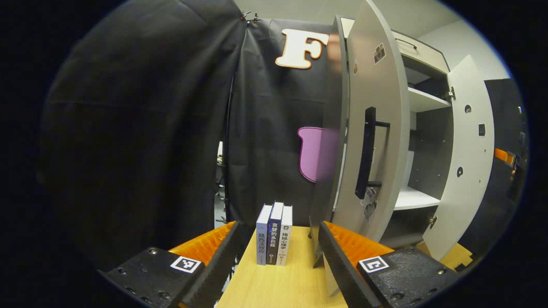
Prompt: What is the distance between the camera and the vertical black bar handle? Don't guess: give "N/A" if it isn't shown.
Response: Around 17.4 cm

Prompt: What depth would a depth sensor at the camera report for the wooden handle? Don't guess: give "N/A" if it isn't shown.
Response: N/A

